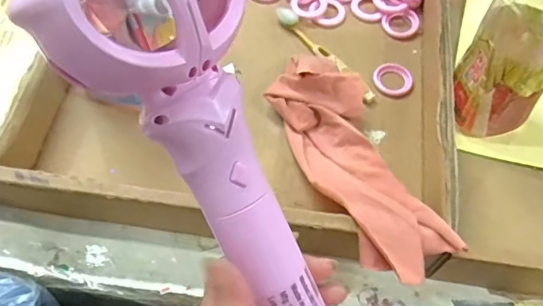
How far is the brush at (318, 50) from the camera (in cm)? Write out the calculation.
Edges: (277, 8), (374, 99)
True span across the view ≈ 13.1 cm
Span in pixels = √((374 - 277)² + (99 - 8)²) = 133 px
Focal length ≈ 530 px
Distance = focal length × true span / span in pixels = 530 × 13.1 / 133 = 52.2 cm
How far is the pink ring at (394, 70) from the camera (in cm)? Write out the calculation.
Edges: (372, 79), (413, 79)
True span across the view ≈ 3.9 cm
Span in pixels = 413 - 372 = 41 px
Distance = focal length × true span / span in pixels = 530 × 3.9 / 41 = 50.4 cm
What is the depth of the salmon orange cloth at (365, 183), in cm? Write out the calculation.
Edges: (291, 60), (424, 273)
True span across the view ≈ 20.5 cm
Span in pixels = √((424 - 291)² + (273 - 60)²) = 251 px
Distance = focal length × true span / span in pixels = 530 × 20.5 / 251 = 43.3 cm
